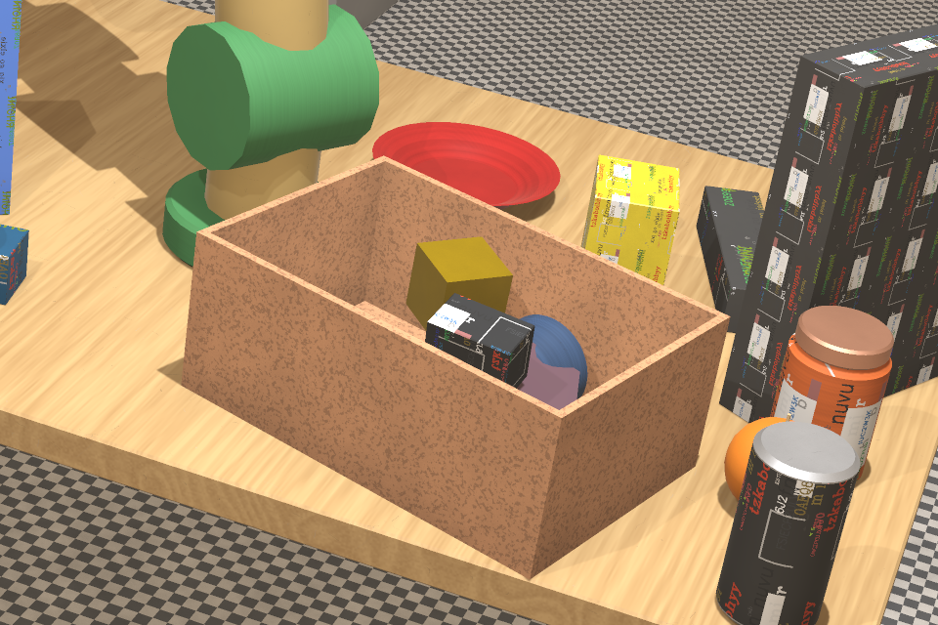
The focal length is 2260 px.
For this image, determine the depth of the box at column 483, row 338. Use metres. 1.5 m
If I'm looking through this camera, how far away is the jar at column 836, row 374, in metres? 1.5 m
I'd like the distance from the camera to the block at column 457, row 275. Use metres. 1.5 m
please estimate depth for the plate at column 473, row 160
Use metres. 1.9 m
Please tell me the depth of the spot at column 203, row 392 as seen from the camera. Use metres. 1.5 m
Can you tell me whether the spot at column 898, row 276 or the spot at column 451, row 612 is closer to the camera? the spot at column 898, row 276
Find the depth of the spot at column 551, row 620. Use metres. 1.4 m
